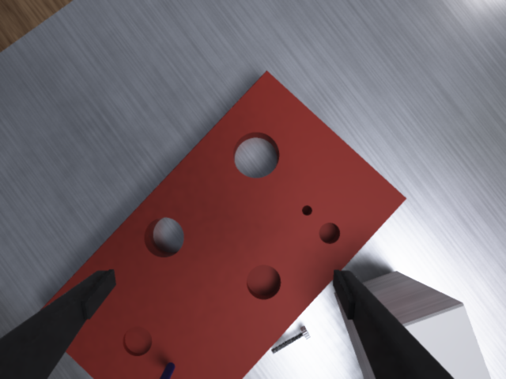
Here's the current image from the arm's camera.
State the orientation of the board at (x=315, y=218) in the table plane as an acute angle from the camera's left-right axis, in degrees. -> About 47 deg
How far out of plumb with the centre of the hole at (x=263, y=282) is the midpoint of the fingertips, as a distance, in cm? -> About 2.5 centimeters
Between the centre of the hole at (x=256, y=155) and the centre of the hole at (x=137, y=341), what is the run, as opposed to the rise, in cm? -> About 12.0 centimeters
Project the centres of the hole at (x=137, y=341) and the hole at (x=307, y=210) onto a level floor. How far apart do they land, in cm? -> About 11.6 centimeters
